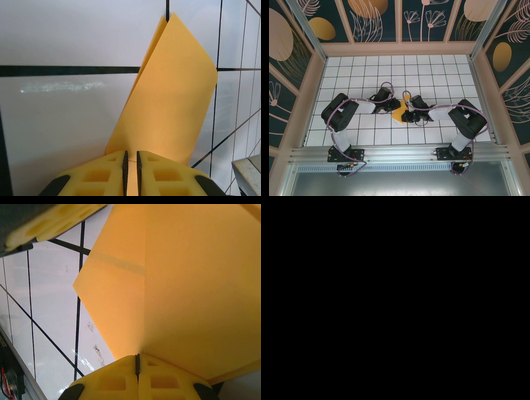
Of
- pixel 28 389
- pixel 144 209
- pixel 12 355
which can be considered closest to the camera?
pixel 144 209

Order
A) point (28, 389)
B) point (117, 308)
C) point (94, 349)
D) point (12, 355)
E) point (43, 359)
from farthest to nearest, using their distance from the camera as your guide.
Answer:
1. point (12, 355)
2. point (28, 389)
3. point (43, 359)
4. point (94, 349)
5. point (117, 308)

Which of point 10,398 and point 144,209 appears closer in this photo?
point 144,209

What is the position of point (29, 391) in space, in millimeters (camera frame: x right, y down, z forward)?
(-165, 145, 287)

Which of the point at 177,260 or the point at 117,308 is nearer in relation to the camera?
the point at 177,260

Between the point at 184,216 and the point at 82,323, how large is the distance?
0.327 feet

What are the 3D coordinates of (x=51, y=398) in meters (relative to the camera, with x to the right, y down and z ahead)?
(-0.096, 0.117, 0.214)

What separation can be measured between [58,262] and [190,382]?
0.419 feet

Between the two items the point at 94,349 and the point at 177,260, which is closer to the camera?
the point at 177,260

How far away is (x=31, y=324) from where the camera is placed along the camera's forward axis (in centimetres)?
21.8

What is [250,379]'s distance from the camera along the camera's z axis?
6.0 centimetres

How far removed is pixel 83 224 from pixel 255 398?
12.1cm

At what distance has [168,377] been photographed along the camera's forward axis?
70 millimetres

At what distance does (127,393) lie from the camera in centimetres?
5.8

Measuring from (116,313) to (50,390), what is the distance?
6.88 inches

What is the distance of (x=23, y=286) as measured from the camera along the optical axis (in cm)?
21.2

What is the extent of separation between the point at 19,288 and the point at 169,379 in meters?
0.23

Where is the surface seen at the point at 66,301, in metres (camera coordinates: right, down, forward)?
(-0.052, 0.000, 0.143)

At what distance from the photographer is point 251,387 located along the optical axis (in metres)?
0.06

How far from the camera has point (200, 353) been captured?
7.1cm

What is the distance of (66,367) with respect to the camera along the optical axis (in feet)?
0.55

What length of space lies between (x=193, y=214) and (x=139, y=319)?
5.2 centimetres

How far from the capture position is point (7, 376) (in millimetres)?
342
